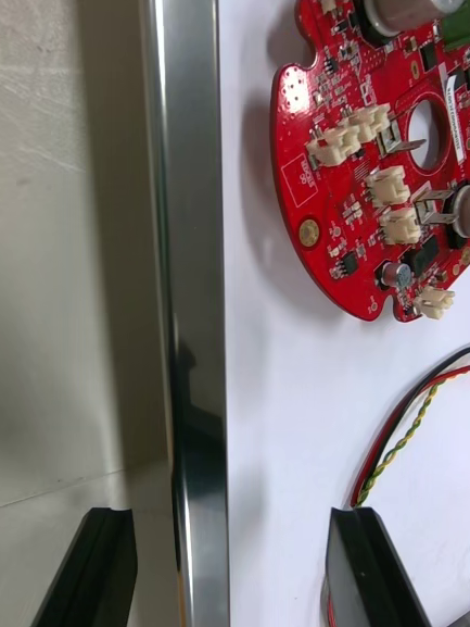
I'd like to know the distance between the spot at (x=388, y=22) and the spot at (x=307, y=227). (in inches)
2 in

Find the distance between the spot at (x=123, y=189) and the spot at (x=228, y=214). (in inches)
1 in

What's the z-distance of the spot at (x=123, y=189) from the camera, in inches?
4 in

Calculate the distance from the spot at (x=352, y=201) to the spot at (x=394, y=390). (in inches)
3 in

